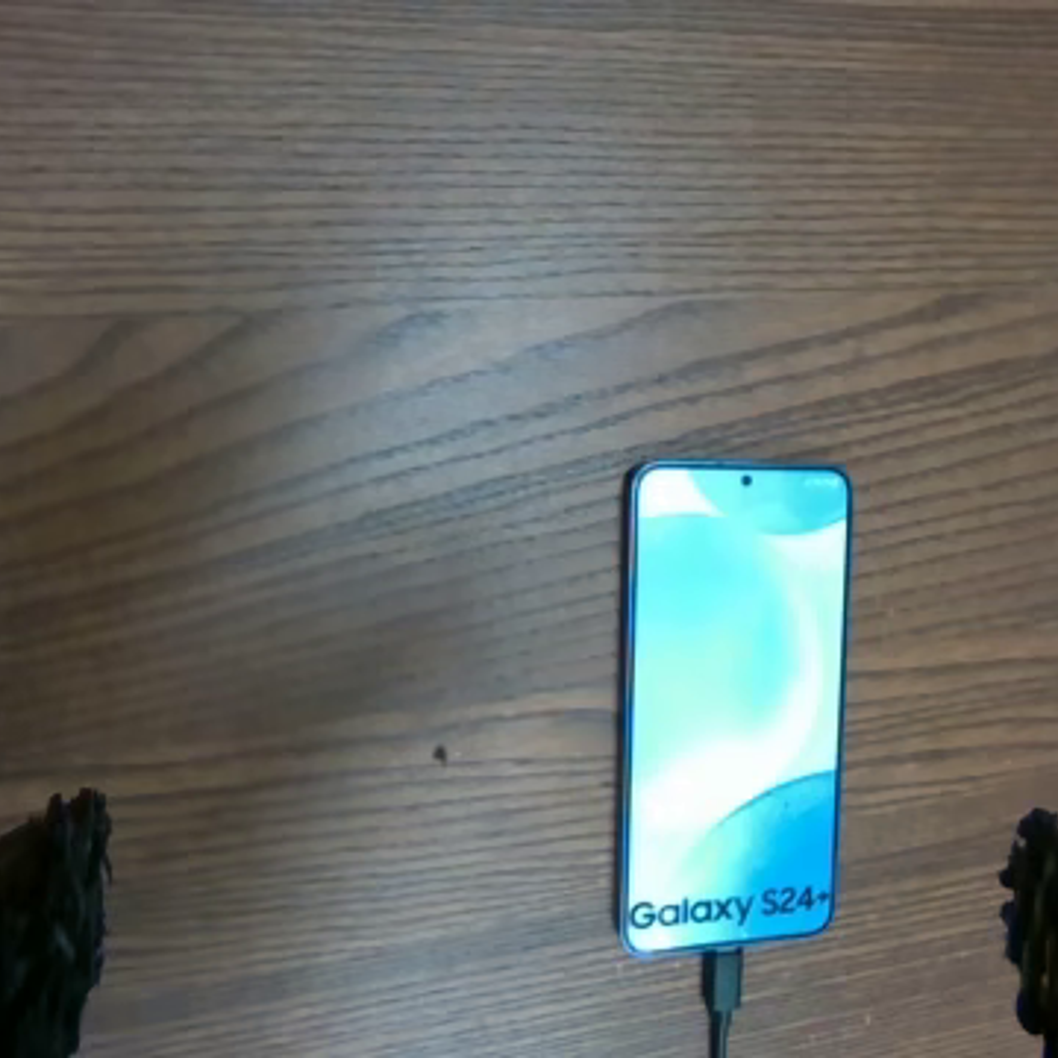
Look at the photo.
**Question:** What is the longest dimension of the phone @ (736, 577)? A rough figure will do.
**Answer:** Approximately 156 millimetres.

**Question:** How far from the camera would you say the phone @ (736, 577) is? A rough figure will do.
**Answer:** Approximately 303 millimetres.

